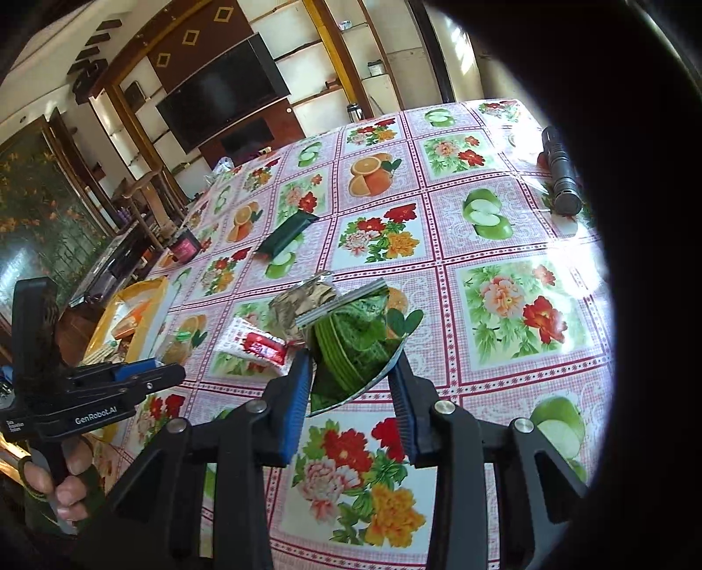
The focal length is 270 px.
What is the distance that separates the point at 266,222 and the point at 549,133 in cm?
45.5

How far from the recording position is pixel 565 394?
0.399 feet

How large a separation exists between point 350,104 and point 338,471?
228.5 cm

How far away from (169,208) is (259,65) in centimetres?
137.0

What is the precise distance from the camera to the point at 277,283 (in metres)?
0.30

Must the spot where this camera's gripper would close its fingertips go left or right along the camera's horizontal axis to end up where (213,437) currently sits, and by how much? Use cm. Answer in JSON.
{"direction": "left", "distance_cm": 4.2}

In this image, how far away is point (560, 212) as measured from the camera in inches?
8.46

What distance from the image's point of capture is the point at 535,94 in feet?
3.03

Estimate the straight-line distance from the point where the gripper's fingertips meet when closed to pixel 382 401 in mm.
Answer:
64

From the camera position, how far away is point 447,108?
38.5 centimetres

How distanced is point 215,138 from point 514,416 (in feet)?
9.46

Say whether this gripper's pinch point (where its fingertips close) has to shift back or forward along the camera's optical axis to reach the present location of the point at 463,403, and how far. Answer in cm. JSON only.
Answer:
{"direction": "forward", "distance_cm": 2.3}

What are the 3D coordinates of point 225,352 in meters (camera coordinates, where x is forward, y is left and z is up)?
(0.196, 0.098, -0.050)

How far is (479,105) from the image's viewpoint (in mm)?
361

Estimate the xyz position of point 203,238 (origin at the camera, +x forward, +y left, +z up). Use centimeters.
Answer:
(51.1, 30.8, 10.9)

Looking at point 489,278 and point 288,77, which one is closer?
point 489,278

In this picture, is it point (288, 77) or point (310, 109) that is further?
point (310, 109)

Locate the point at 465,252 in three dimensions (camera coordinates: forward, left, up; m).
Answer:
(0.235, -0.109, 0.035)

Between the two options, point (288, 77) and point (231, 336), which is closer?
point (231, 336)

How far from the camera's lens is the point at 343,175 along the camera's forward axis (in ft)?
1.25

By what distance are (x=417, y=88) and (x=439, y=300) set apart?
2165 millimetres

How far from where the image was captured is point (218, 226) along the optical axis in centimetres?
49.8

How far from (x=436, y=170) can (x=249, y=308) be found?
287mm

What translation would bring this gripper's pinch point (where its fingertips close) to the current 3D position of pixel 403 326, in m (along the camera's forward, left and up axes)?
(0.080, -0.043, 0.007)

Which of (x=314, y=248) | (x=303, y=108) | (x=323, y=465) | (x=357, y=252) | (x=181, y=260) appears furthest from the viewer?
(x=303, y=108)

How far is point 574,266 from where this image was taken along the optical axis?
0.17m

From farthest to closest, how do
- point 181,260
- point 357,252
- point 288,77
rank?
point 288,77 → point 181,260 → point 357,252
